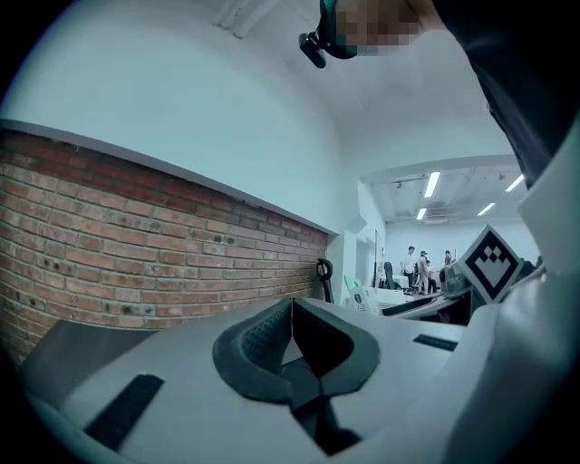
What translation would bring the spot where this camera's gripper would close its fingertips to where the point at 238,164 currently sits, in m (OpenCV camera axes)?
(-0.247, -0.365, 0.473)

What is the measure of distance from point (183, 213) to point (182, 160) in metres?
0.227

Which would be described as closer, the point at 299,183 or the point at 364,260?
the point at 299,183

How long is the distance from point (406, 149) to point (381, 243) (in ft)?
6.503

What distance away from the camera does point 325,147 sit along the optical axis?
4.229ft

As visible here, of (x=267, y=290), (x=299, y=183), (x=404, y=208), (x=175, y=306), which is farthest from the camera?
(x=404, y=208)

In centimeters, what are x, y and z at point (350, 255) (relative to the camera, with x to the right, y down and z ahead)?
(66.9, 27.1, 142.5)

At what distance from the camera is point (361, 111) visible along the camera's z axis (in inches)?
55.20

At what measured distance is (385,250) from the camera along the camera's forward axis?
4.202 metres

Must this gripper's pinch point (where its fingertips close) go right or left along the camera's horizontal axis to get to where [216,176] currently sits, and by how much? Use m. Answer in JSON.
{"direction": "left", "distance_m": 0.313}

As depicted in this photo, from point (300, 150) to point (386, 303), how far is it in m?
1.548

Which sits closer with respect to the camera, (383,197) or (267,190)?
(267,190)

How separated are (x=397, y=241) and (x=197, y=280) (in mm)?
5427

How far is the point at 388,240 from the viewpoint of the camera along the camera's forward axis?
421.9 centimetres

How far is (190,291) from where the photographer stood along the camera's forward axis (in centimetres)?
50.8

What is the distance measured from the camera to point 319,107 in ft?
4.300

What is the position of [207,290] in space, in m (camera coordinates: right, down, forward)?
(-0.394, 0.286, 0.564)

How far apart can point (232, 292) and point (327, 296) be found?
1.955ft

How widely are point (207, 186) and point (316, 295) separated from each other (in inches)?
49.71

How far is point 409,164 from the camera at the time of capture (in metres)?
1.049

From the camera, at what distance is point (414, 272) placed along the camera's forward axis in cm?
337.0

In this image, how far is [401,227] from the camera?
4015 millimetres

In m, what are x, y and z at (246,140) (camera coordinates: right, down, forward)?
(-0.223, -0.461, 0.609)

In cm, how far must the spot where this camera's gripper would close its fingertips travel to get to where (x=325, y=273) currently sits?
107.7

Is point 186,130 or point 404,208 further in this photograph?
point 404,208

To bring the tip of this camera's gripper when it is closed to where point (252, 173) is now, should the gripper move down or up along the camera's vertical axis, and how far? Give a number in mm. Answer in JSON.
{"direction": "up", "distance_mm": 339}

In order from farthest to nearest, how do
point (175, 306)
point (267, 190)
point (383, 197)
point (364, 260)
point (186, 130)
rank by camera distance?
point (383, 197)
point (364, 260)
point (267, 190)
point (175, 306)
point (186, 130)
